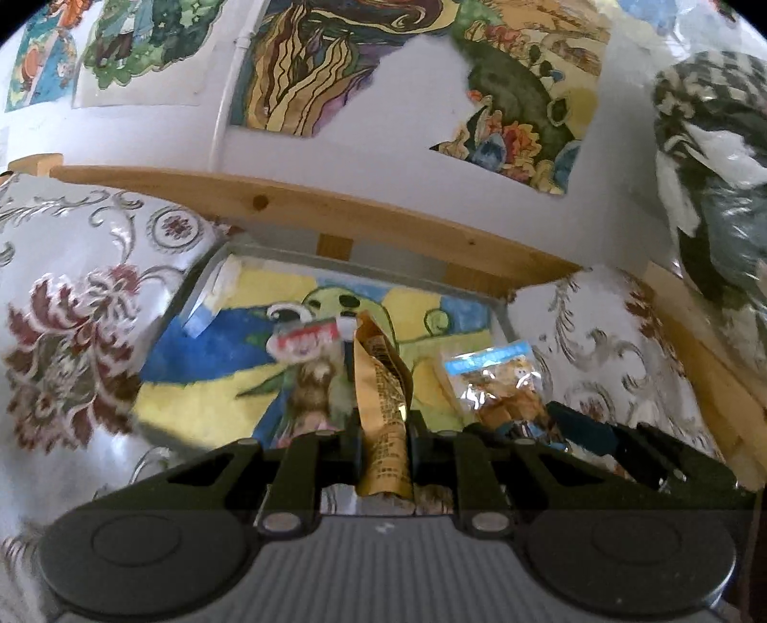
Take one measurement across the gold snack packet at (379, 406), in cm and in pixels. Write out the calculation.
Actual span ≈ 1.9 cm
Edges: (358, 407), (409, 406)
Span in pixels = √((409 − 358)² + (407 − 406)²) = 51 px
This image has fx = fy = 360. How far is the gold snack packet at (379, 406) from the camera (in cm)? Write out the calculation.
Depth = focal length × actual span / span in pixels = 360 × 1.9 / 51 = 13.4 cm
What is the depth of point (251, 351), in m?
0.326
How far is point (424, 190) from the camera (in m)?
0.493
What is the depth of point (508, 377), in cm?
20.6
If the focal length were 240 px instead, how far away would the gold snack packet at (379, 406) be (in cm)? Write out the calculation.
Depth = focal length × actual span / span in pixels = 240 × 1.9 / 51 = 8.9 cm
